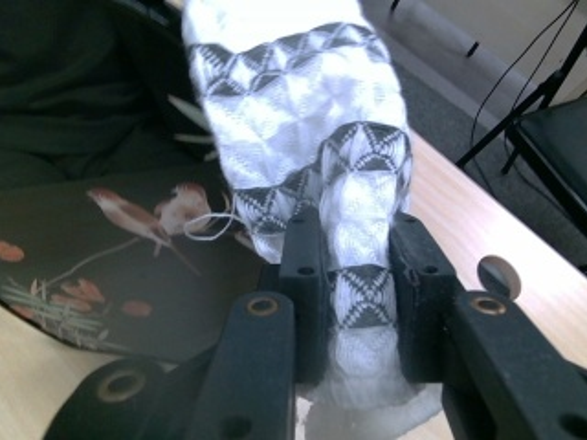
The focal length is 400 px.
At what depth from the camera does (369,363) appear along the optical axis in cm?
8.1

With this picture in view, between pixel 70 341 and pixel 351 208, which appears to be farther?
pixel 70 341

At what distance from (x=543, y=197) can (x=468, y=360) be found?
1581 mm

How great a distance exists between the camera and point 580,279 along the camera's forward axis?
40.8cm

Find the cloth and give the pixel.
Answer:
(312,120)

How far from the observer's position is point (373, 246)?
0.088m

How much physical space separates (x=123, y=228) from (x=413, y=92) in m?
1.523

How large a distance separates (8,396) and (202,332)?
139 millimetres

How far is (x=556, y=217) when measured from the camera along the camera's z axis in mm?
1345

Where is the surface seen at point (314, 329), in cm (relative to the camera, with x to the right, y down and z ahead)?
(0.4, 2.1, 7.7)

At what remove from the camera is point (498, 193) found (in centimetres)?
133.6

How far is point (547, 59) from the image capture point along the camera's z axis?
133.3 centimetres

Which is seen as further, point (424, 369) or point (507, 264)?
point (507, 264)

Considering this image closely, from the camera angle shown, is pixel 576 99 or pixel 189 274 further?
pixel 576 99

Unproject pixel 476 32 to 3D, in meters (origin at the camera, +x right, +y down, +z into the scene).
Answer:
(0.712, -0.733, 1.507)

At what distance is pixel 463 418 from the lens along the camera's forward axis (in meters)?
0.066

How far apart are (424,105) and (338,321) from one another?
5.122 feet

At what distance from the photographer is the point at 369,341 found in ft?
0.267
